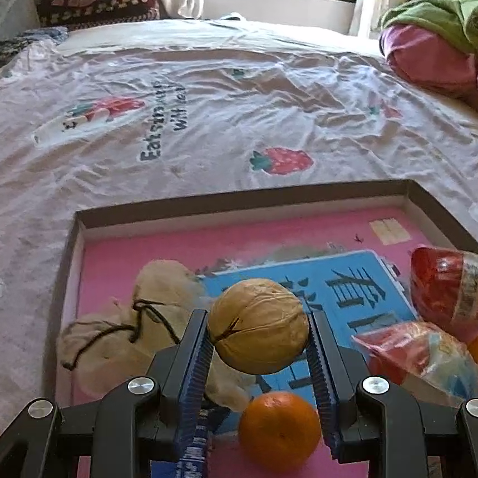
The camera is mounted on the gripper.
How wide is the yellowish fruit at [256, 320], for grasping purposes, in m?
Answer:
0.030
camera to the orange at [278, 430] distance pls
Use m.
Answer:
0.130
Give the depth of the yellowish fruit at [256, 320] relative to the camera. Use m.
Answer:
0.099
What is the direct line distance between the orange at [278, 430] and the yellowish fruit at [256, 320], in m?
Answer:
0.067
